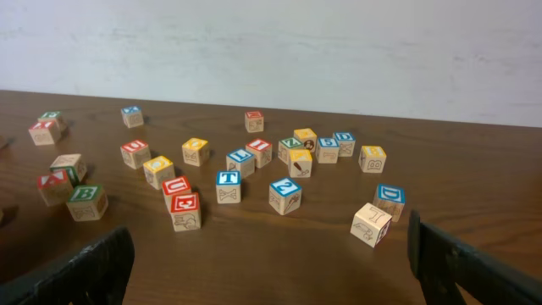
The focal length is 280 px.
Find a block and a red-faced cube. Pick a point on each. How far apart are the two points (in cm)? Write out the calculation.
Block: pixel (371, 219), depth ≈ 29.9 cm
Red-faced cube: pixel (258, 147), depth ≈ 41.5 cm
Offset in the image plane ≈ 14.9 cm
Depth offset = 41.5 - 29.9 = 11.6 cm
Total distance = √(offset in the image plane² + depth offset²) = √(14.9² + 11.6²) = 18.9 cm
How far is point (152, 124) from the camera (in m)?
0.538
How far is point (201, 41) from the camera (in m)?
0.568
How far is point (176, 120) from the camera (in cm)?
55.9
